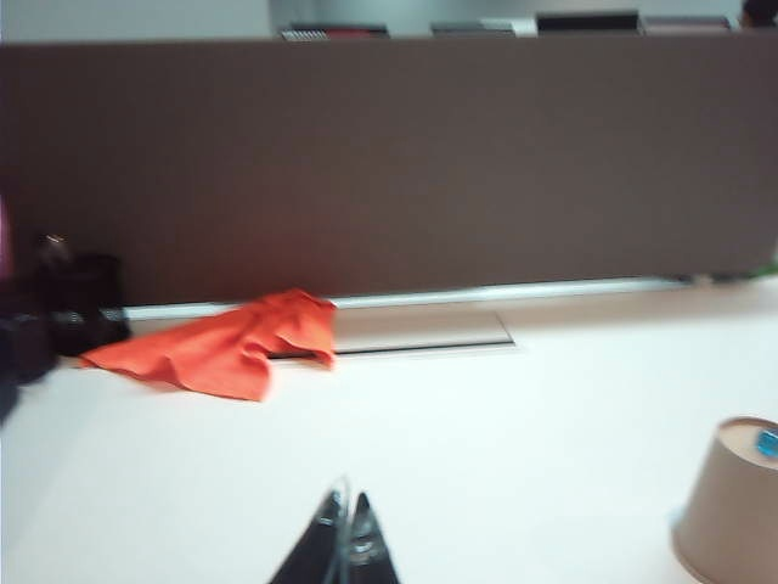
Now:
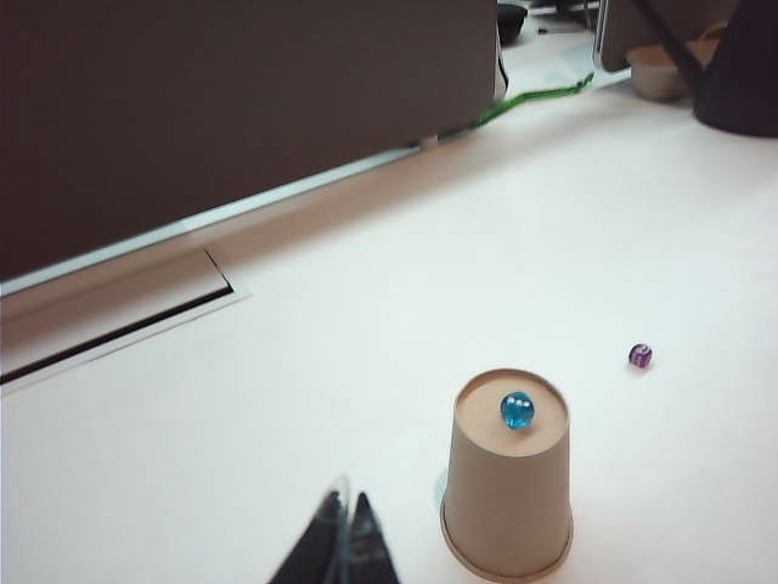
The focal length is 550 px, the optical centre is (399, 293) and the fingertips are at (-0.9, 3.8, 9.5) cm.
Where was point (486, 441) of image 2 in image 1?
[747, 456]
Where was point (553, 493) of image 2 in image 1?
out of view
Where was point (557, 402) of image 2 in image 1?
out of view
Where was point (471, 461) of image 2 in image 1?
[726, 471]
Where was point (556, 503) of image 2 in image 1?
out of view
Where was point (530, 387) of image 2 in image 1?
out of view
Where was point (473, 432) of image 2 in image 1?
[735, 449]
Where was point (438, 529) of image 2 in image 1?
[671, 548]
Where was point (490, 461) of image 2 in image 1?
[747, 471]
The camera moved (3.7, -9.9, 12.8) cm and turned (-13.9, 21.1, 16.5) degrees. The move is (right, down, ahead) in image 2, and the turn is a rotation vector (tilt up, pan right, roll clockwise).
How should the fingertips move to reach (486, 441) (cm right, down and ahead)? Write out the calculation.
Same point in image 1: (747, 456)
Lens distortion: small
With the camera's turn undone = (747, 456) rotated by (13.9, -21.1, -16.5) degrees = (514, 244)
Disparity in y = 244 − 441 = -197 px
Pixels from centre = 244 − 293 = -49 px
Depth = (focal length × move down − pixels from centre × move ahead) ÷ disparity = (550 × (-9.9) − (-49) × 12.8) ÷ (-197) = (-5445 − (-627.2)) ÷ (-197) = -4817.8 ÷ (-197) = 24.5 cm
Right of the camera = (x − centre x) × depth ÷ focal length = (486 − 399) × 24.5 ÷ 550 = 3.9 cm
Down from the camera = (y − centre y) × depth ÷ focal length = (441 − 293) × 24.5 ÷ 550 = 6.6 cm
From the fingertips = (right, down, depth) − fingertips = (3.9, 6.6, 24.5) − (-0.9, 3.8, 9.5) = (4.8, 2.8, 15.0) cm
Between the fingers? no
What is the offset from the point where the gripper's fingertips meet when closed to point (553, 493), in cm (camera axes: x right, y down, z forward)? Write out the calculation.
Same point in image 1: out of view, so can't triangulate
Depth by eye ≈ 26.4 cm
Right of the camera = (x − centre x) × depth ÷ focal length = (553 − 399) × 26.4 ÷ 550 = 7.4 cm
Down from the camera = (y − centre y) × depth ÷ focal length = (493 − 293) × 26.4 ÷ 550 = 9.6 cm
From the fingertips = (right, down, depth) − fingertips = (7.4, 9.6, 26.4) − (-0.9, 3.8, 9.5) = (8.3, 5.8, 16.9) cm
Between the fingers? no
